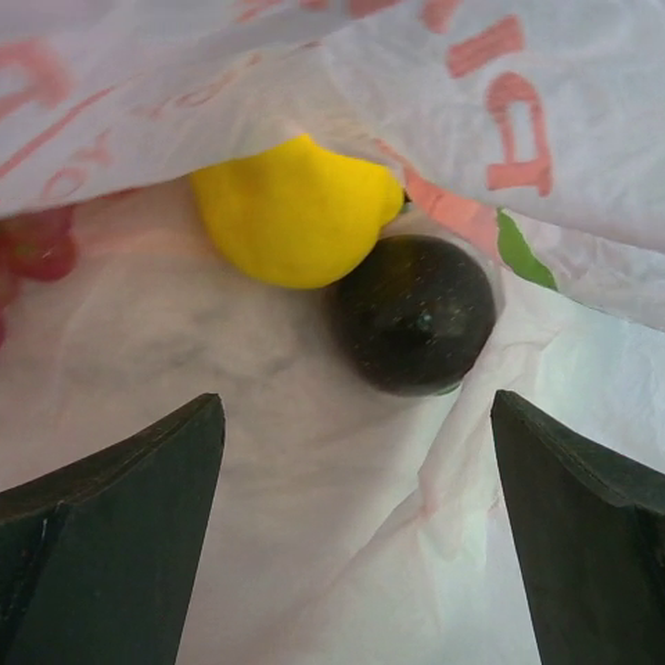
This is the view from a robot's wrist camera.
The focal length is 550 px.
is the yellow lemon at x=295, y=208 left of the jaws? Yes.
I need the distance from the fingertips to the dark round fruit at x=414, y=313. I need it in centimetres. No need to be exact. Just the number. 6
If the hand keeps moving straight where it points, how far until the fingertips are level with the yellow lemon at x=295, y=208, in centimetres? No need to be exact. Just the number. 6
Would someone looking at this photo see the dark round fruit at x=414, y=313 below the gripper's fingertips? No.
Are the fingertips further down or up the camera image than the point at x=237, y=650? Up.
